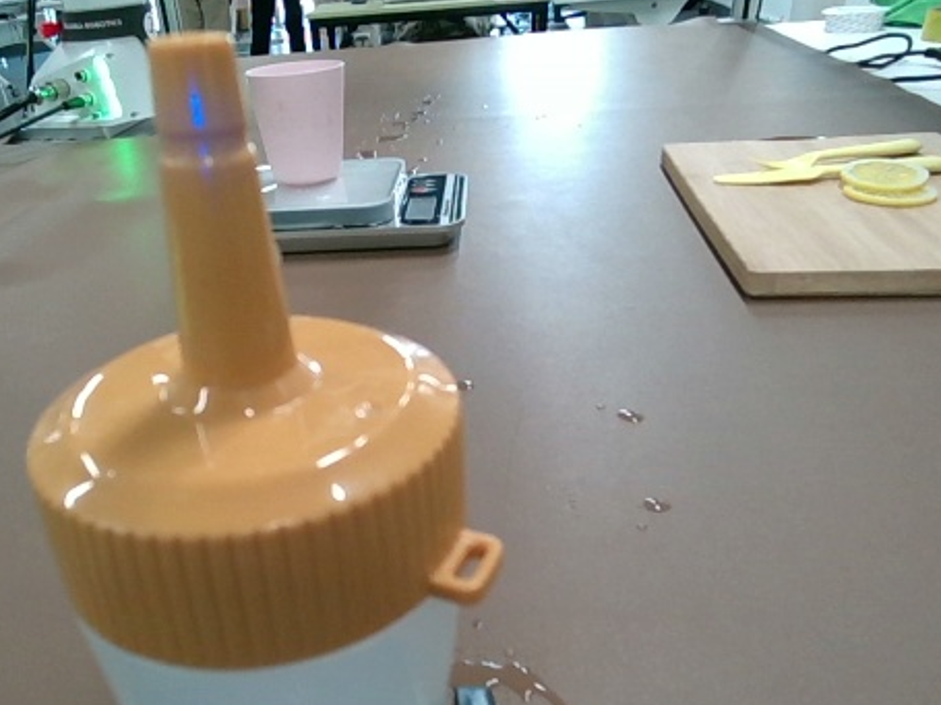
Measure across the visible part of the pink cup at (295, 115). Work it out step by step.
True size ≈ 8.8 cm
Edges: (295, 63), (295, 185)
Size in the image = 185 − 63 = 122 px
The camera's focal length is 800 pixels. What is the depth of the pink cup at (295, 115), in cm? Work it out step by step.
Depth = focal length × true size ÷ size in the image = 800 × 8.8 ÷ 122 = 57.7 cm
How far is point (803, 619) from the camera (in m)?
0.266
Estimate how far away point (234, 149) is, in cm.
8.2
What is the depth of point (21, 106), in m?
1.081
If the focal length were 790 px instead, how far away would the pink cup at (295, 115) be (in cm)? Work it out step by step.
Depth = focal length × true size ÷ size in the image = 790 × 8.8 ÷ 122 = 57.0 cm
